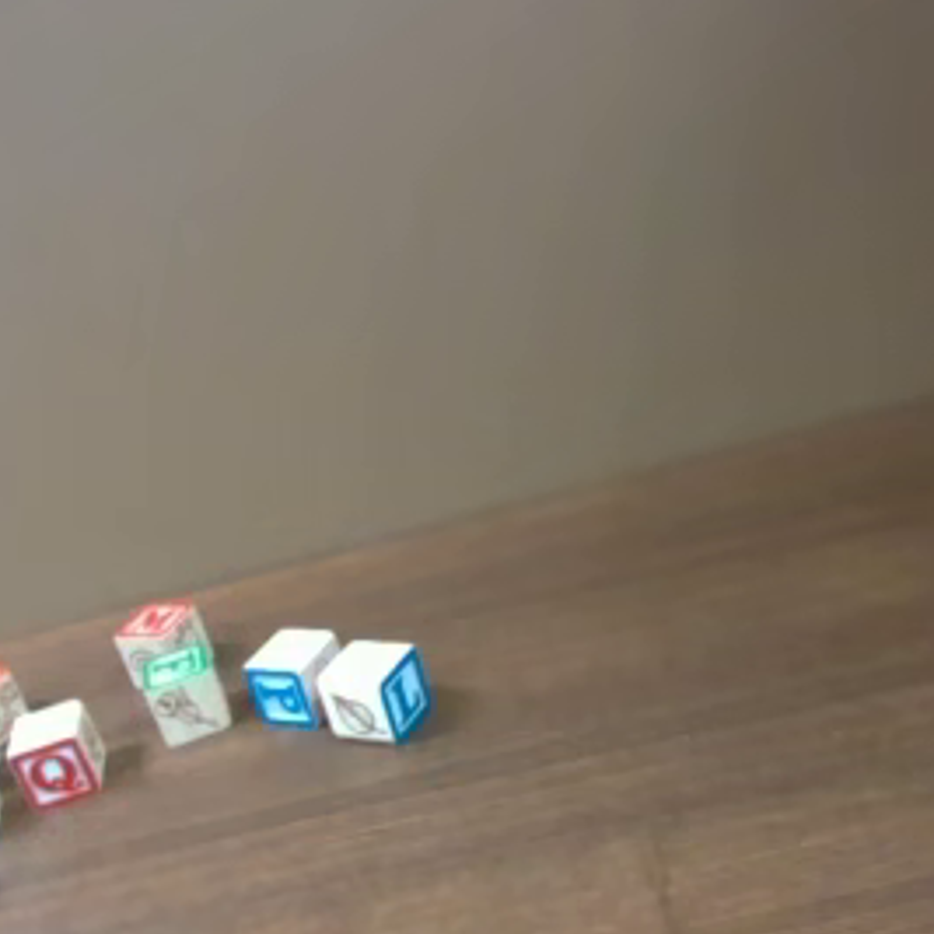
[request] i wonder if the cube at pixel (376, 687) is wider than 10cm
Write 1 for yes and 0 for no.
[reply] 0
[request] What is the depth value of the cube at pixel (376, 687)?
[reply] It's roughly 45cm from the lens.
